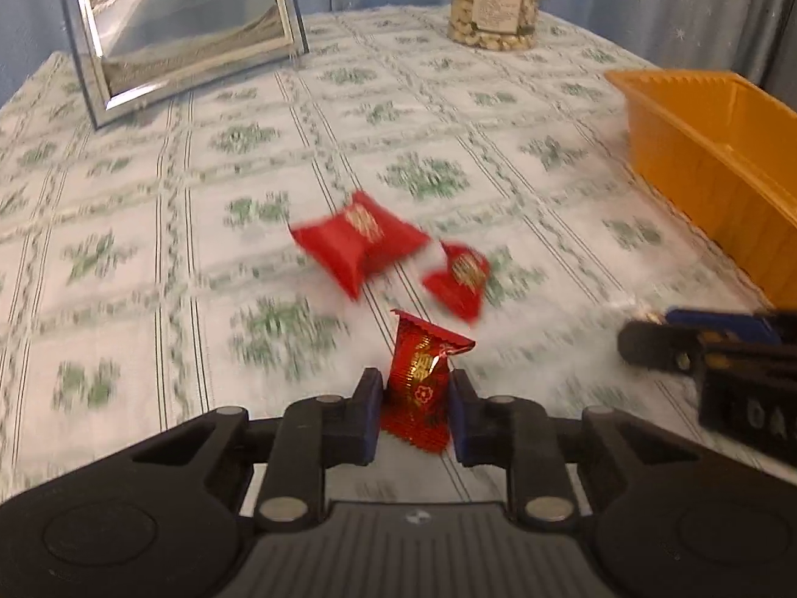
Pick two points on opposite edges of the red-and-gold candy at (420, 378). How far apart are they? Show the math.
Physical span ~ 4.1 cm
Opposite edges: (404, 441), (435, 324)
Span in pixels = sqrt((435 - 404)**2 + (441 - 324)**2) = 121 px
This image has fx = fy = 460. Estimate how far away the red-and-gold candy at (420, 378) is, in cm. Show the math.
Distance from the camera = focal length * physical span / span in pixels = 460 * 4.1 / 121 = 15.6 cm
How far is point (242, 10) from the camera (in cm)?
34.8
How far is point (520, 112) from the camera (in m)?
0.343
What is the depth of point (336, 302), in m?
0.204
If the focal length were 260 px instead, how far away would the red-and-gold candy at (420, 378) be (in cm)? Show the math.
Distance from the camera = focal length * physical span / span in pixels = 260 * 4.1 / 121 = 8.8 cm
